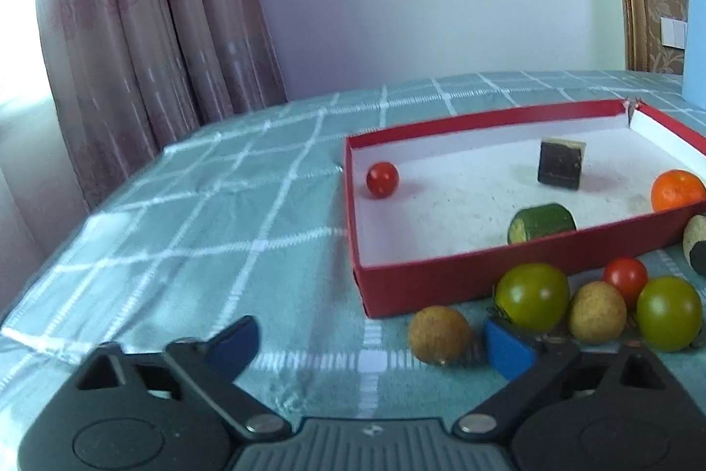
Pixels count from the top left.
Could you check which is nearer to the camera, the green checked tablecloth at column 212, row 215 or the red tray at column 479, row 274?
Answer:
red tray
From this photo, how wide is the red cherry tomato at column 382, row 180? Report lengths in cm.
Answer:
2.6
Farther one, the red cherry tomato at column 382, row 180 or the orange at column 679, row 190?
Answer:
red cherry tomato
